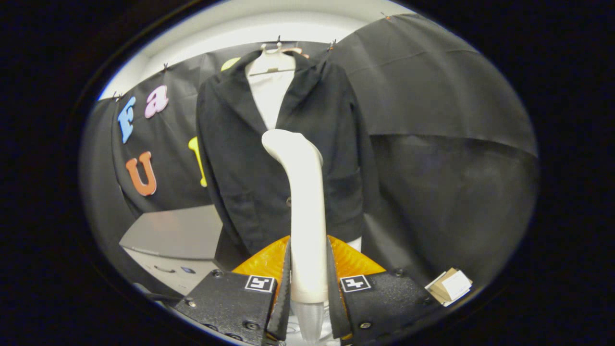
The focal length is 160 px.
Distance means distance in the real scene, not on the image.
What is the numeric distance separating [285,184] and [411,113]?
0.518 meters

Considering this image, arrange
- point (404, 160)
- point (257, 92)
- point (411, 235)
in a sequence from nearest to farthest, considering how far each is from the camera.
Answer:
point (257, 92) < point (404, 160) < point (411, 235)

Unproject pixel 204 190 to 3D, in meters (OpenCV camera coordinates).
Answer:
(-0.603, 0.089, 0.717)

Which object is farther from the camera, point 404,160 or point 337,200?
point 404,160

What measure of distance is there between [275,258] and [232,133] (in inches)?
11.48

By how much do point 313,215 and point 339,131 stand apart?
0.915 ft

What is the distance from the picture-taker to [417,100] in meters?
0.388

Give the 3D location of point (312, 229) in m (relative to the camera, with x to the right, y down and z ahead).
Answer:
(0.000, 0.049, 0.117)

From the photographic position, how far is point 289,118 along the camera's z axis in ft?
0.998

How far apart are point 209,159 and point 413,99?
2.228ft

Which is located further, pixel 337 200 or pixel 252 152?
pixel 337 200

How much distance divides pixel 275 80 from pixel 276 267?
398mm

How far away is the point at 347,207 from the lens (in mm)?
376

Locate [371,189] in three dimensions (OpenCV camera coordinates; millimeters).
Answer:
(165, 42, 406)

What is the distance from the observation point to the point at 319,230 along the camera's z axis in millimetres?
118

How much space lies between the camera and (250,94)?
11.04 inches

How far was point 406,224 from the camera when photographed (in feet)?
2.062

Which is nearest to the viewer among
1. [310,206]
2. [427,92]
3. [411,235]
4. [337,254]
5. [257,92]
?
[337,254]

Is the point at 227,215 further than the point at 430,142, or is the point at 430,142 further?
the point at 430,142

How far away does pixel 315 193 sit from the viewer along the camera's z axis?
131 millimetres

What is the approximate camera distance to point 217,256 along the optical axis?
25.3 centimetres

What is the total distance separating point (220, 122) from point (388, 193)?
738 millimetres

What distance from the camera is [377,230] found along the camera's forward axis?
853mm
